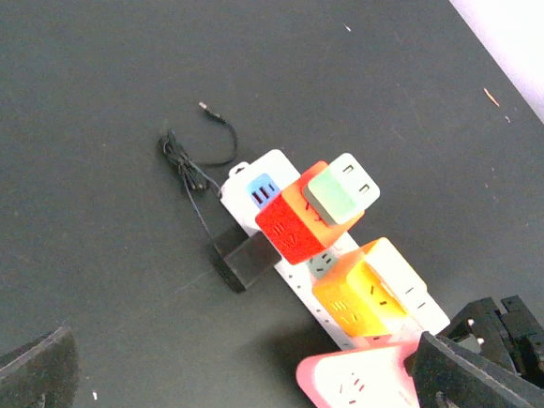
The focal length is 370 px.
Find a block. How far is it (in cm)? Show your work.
Pixel: (342, 191)
Edge pixels: (317, 211), (366, 171)
Size in the image = sqrt((366 - 317)**2 + (211 - 171)**2) = 63 px
Physical size ~ 4.6 cm
Distance = focal length * physical size / size in the image = 370 * 4.6 / 63 = 27.0 cm
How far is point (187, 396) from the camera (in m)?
0.30
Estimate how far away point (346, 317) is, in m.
0.33
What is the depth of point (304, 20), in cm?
51.9
